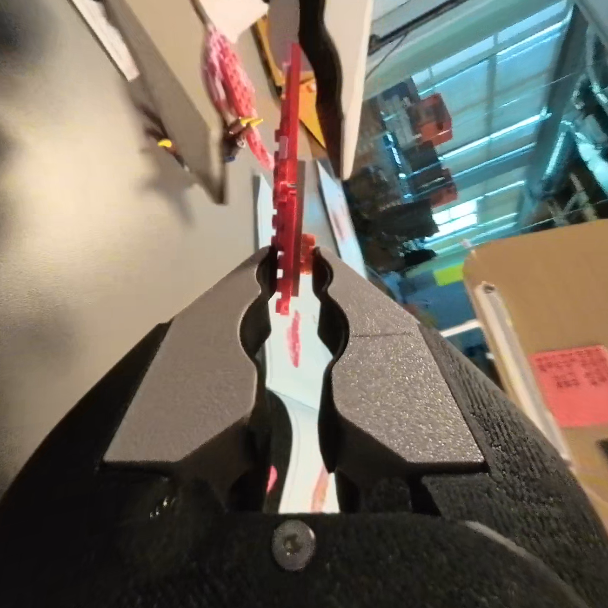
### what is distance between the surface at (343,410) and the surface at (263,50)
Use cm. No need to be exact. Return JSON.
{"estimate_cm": 54}

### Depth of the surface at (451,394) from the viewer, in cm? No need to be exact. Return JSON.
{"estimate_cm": 8}

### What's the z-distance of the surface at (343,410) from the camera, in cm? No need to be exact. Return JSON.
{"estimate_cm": 7}

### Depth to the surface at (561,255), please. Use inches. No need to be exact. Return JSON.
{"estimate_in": 19}

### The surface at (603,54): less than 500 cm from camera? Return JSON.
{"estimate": true}

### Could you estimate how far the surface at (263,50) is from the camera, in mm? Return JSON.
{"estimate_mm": 478}

